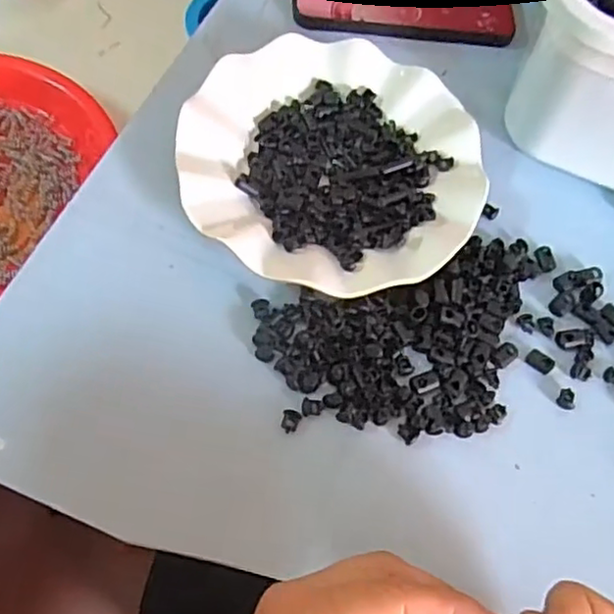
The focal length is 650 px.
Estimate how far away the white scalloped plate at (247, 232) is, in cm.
39.8
